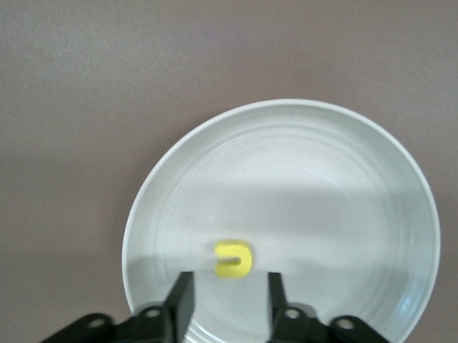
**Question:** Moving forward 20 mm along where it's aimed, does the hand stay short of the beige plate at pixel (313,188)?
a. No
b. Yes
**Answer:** b

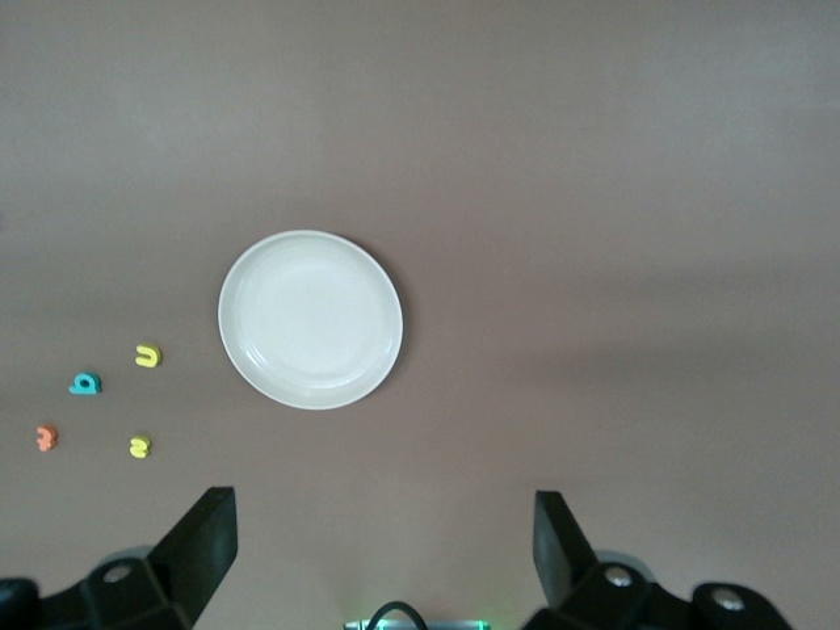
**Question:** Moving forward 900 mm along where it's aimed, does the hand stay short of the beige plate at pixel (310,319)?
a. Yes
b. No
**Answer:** b

